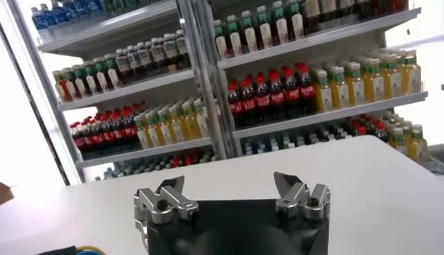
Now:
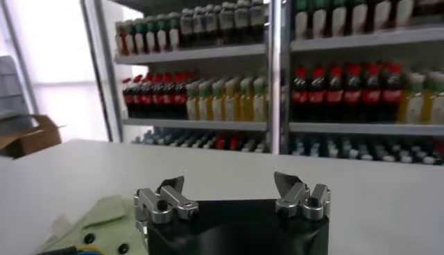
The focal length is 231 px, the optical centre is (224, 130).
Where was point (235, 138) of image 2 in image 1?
[190, 157]
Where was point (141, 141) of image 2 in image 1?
[101, 179]
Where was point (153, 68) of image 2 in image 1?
[102, 108]
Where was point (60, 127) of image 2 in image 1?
[11, 187]
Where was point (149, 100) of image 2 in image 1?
[101, 138]
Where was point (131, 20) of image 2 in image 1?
[68, 67]
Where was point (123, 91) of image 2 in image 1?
[73, 136]
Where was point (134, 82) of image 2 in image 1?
[83, 124]
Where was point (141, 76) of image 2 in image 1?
[90, 117]
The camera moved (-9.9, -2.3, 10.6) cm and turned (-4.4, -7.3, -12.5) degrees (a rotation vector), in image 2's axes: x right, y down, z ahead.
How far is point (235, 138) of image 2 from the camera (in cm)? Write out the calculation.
Match in image 1: (190, 157)
Lens distortion: small
Without the rotation = (190, 157) rotated by (4.4, 7.3, 12.5) degrees = (217, 134)
Shift in x = 217 - 235 = -18 px
Pixels from centre = 217 - 224 = -7 px
Depth = (focal length * move right - pixels from centre * move ahead) / shift = (231 * (-9.9) - (-7) * 10.6) / (-18) = (-2286.9 - (-74.2)) / (-18) = -2212.7 / (-18) = 122.9 cm
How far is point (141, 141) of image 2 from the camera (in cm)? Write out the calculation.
Match in image 1: (101, 179)
Lens distortion: small
Without the rotation = (101, 179) rotated by (4.4, 7.3, 12.5) degrees = (132, 136)
Shift in x = 132 - 141 = -9 px, too small to triangulate
Depth ≈ 143.1 cm
